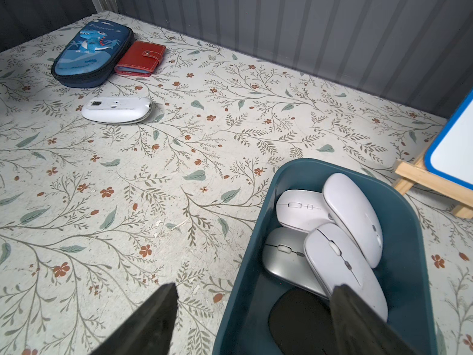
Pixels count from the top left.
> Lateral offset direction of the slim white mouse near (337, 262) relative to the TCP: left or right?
right
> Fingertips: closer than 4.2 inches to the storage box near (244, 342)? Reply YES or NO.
NO
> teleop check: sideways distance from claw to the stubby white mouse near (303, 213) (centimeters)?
right: 5.7
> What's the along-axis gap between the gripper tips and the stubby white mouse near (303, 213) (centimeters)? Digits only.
15.2
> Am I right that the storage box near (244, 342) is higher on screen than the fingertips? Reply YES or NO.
NO
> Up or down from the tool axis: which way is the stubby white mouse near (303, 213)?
down
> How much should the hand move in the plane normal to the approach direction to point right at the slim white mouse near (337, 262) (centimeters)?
right: 8.0, down: 7.5
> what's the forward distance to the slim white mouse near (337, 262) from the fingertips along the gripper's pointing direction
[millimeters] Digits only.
88
